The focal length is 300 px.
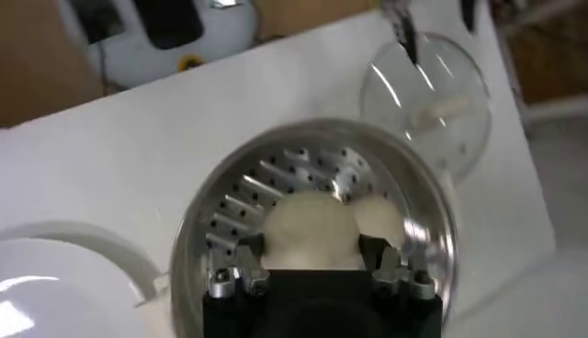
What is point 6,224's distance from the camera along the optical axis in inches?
15.52

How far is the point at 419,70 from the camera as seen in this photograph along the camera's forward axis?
1.817 ft

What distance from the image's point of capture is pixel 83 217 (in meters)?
0.416

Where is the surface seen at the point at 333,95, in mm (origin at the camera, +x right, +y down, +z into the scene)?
(60, -128, 510)

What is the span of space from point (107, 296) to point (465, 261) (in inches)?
24.06

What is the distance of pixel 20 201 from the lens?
398 mm

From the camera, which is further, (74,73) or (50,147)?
(74,73)

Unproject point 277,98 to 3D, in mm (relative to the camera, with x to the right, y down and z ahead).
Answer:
(-33, -115, 486)

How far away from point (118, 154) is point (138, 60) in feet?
1.764

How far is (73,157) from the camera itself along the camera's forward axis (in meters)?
0.414

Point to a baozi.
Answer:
(385,215)

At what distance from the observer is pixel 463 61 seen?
0.580m

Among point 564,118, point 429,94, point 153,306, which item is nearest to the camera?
point 153,306

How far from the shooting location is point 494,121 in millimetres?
596

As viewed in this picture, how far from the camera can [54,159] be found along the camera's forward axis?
0.408m

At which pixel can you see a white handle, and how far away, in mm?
(443, 112), 566 mm

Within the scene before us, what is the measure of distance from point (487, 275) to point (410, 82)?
409 mm

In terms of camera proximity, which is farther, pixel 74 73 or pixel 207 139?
pixel 74 73

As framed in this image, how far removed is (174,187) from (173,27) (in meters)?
0.587
